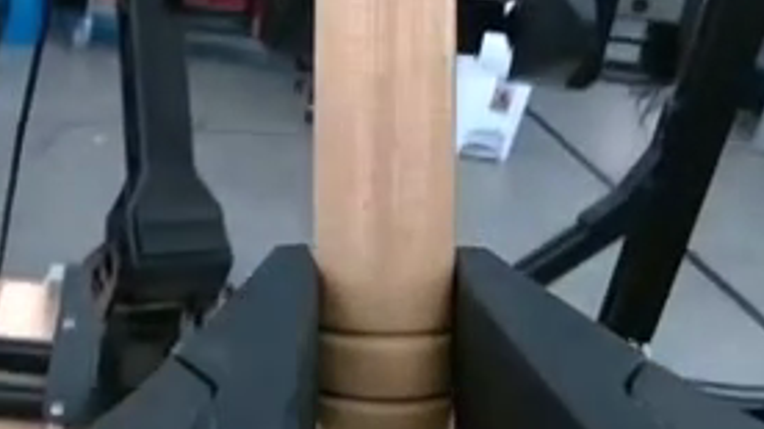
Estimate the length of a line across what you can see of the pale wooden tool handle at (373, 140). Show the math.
Real span ≈ 1.5 cm
Edges: (316, 140), (451, 141)
Apparent span = √((451 - 316)² + (141 - 140)²) = 135 px
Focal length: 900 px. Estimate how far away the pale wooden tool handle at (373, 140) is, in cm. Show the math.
Depth = focal length · real span / apparent span = 900 · 1.5 / 135 = 10.0 cm
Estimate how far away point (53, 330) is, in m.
0.716
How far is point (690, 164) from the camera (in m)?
0.635
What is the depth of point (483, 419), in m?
0.086
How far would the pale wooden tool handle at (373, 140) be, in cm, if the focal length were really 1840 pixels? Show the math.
Depth = focal length · real span / apparent span = 1840 · 1.5 / 135 = 20.4 cm
